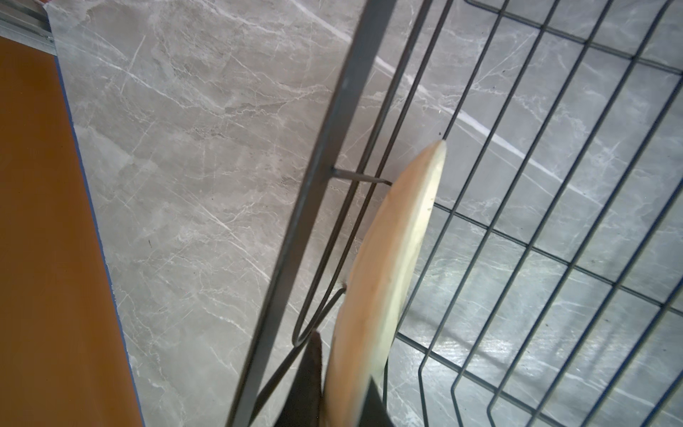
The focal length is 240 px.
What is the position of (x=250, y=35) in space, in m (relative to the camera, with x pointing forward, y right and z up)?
(0.220, -0.076, 0.150)

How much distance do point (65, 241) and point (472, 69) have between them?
498mm

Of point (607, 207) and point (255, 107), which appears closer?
point (607, 207)

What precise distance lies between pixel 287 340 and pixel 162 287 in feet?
0.522

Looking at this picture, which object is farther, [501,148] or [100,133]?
[100,133]

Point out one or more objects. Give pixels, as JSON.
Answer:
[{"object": "cream plate", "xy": [391, 258]}]

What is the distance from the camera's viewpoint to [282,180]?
0.225 m

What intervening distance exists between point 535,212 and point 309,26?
0.744 feet

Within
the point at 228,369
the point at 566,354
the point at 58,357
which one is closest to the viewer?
the point at 566,354

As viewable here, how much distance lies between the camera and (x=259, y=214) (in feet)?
0.770

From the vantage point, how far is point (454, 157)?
0.185 metres

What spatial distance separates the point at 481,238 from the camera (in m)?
0.185

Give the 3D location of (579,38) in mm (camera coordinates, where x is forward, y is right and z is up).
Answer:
(159, 164, 106)

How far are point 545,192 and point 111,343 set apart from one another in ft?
1.769

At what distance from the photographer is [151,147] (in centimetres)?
26.1

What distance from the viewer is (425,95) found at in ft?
0.613

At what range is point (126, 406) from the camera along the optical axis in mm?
345

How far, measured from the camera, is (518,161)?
0.174 meters
